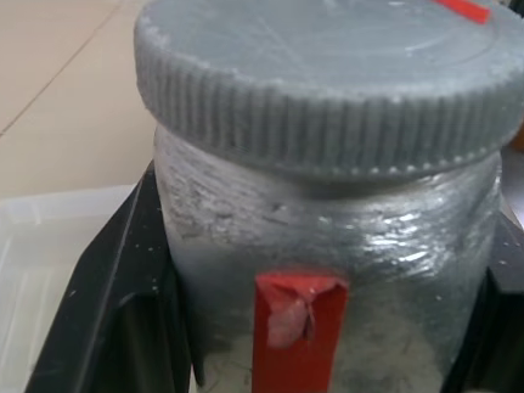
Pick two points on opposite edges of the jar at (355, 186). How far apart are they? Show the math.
Physical size ≈ 4.3 cm
Edges: (158, 186), (499, 186)
Size in the image = 499 - 158 = 341 px
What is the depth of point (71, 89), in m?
0.472
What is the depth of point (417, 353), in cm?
6.1
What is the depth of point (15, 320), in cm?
23.4
